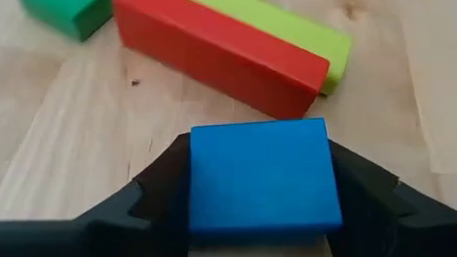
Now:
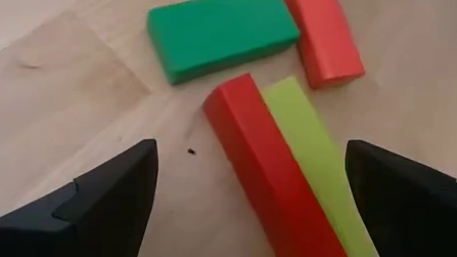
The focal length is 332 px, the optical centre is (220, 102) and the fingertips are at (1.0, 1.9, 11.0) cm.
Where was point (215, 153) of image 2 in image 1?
[160, 72]
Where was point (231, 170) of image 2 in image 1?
[185, 78]
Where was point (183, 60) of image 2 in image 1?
[74, 3]
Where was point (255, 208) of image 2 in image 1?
[226, 91]
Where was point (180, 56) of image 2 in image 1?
[68, 4]
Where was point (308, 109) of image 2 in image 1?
out of view
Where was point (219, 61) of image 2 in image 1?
out of view
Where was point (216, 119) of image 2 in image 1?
[140, 40]
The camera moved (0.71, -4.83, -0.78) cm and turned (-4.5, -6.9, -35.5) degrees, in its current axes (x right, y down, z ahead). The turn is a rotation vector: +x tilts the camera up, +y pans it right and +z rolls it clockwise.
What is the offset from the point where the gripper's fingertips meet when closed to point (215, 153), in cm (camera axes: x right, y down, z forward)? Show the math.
In image 1: (160, 72)
Lens distortion: small
Without the rotation = (160, 72) rotated by (4.5, 6.9, 35.5) degrees = (234, 30)
Disparity in y = 30 - 153 = -123 px
Pixels from centre = 30 - 102 = -72 px
Depth = (focal length * move down - pixels from centre * move ahead) / disparity = (332 * (-4.83) - (-72) * (-0.78)) / (-123) = (-1603.56 - 56.16) / (-123) = -1659.72 / (-123) = 13.5 cm
Right of the camera = (x - centre x) * depth / focal length = (215 - 220) * 13.5 / 332 = -0.2 cm
Down from the camera = (y - centre y) * depth / focal length = (153 - 102) * 13.5 / 332 = 2.1 cm
From the fingertips = (right, down, depth) - fingertips = (-0.2, 2.1, 13.5) - (1.0, 1.9, 11.0) = (-1.2, 0.2, 2.5) cm
Between the fingers? no
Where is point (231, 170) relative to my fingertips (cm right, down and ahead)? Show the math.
In image 1: (185, 78)
Lens distortion: small
Without the rotation = (185, 78) rotated by (4.5, 6.9, 35.5) degrees = (251, 49)
Disparity in y = 49 - 170 = -121 px
Pixels from centre = 49 - 102 = -53 px
Depth = (focal length * move down - pixels from centre * move ahead) / disparity = (332 * (-4.83) - (-53) * (-0.78)) / (-121) = (-1603.56 - 41.34) / (-121) = -1644.9 / (-121) = 13.6 cm
Right of the camera = (x - centre x) * depth / focal length = (231 - 220) * 13.6 / 332 = 0.5 cm
Down from the camera = (y - centre y) * depth / focal length = (170 - 102) * 13.6 / 332 = 2.8 cm
From the fingertips = (right, down, depth) - fingertips = (0.5, 2.8, 13.6) - (1.0, 1.9, 11.0) = (-0.5, 0.9, 2.6) cm
Between the fingers? no
